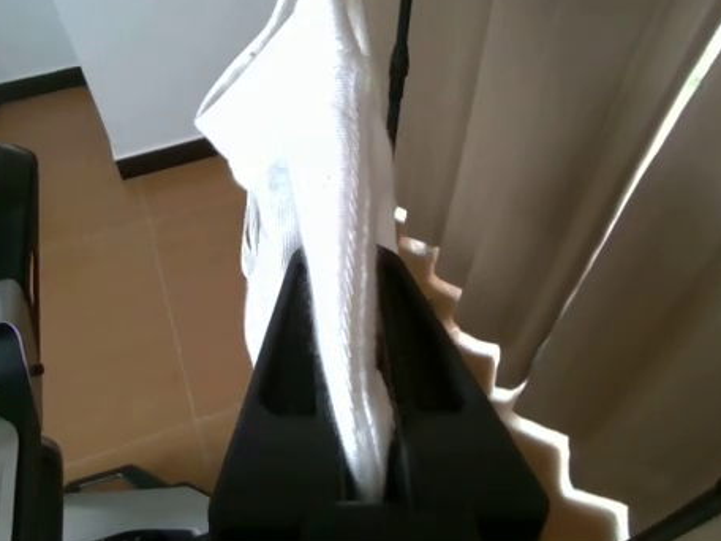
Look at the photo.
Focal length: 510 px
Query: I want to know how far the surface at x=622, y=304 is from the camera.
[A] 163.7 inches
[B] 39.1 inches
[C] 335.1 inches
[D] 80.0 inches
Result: B
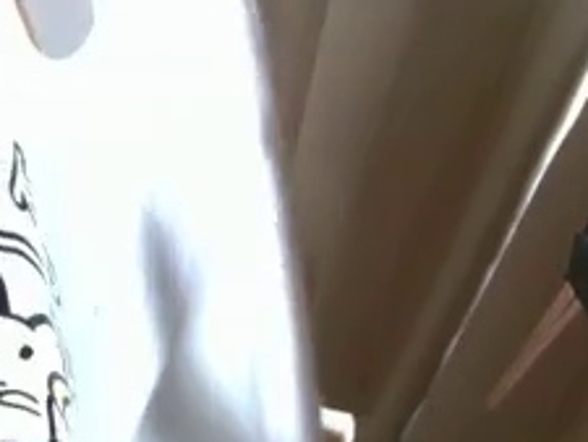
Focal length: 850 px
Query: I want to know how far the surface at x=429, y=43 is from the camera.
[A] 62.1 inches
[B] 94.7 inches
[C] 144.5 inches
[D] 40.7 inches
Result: D
